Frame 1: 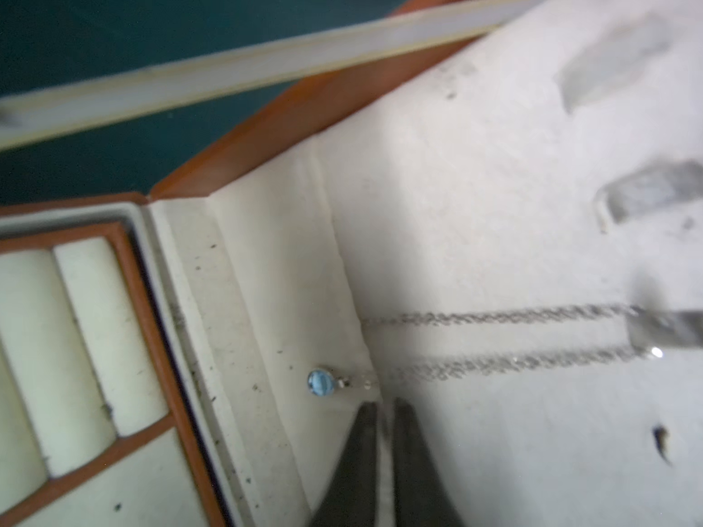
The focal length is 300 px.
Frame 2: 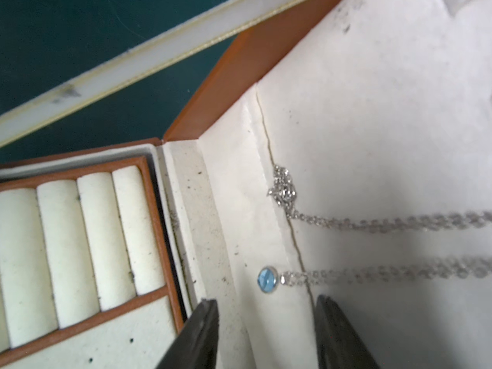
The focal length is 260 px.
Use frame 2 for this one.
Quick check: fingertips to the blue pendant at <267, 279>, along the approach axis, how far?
1.9cm
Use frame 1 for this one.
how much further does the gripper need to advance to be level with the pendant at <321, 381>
1.2cm
